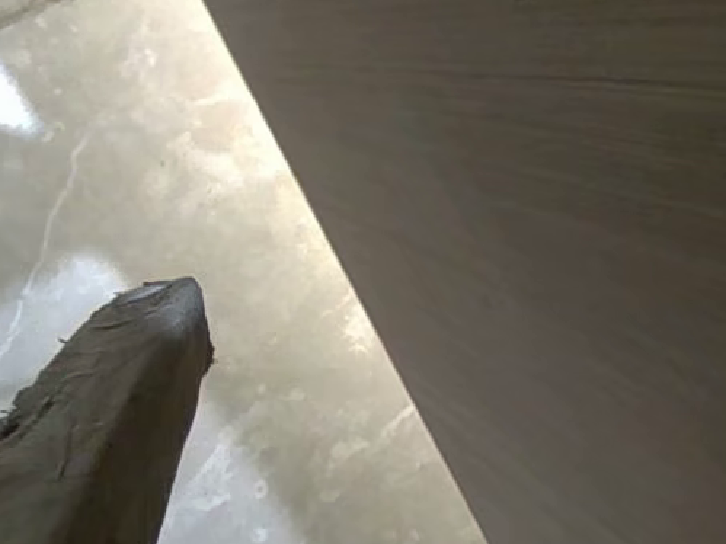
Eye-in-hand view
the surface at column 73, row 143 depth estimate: 0.502 metres
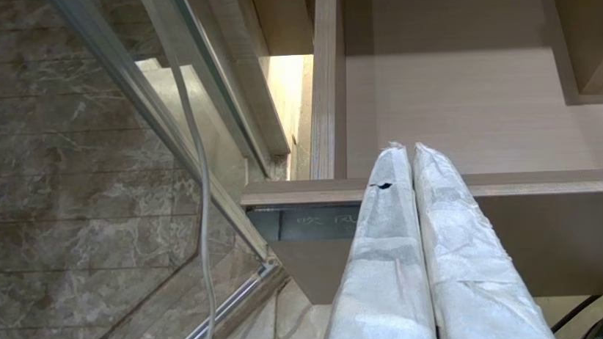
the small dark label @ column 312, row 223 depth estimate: 0.241 metres
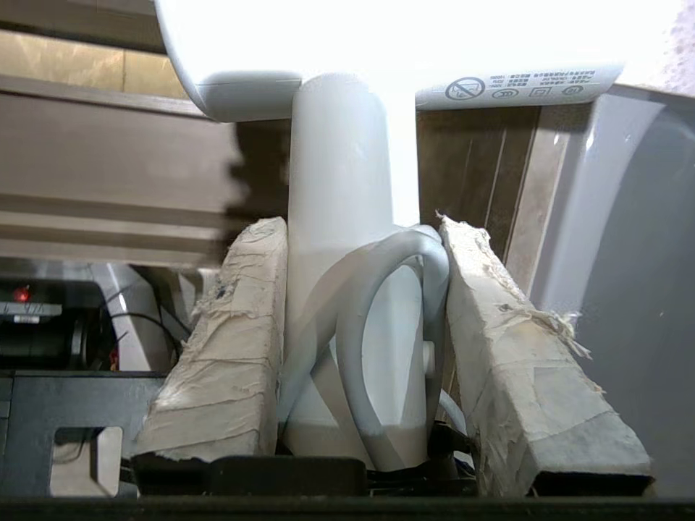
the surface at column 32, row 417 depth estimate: 0.382 metres
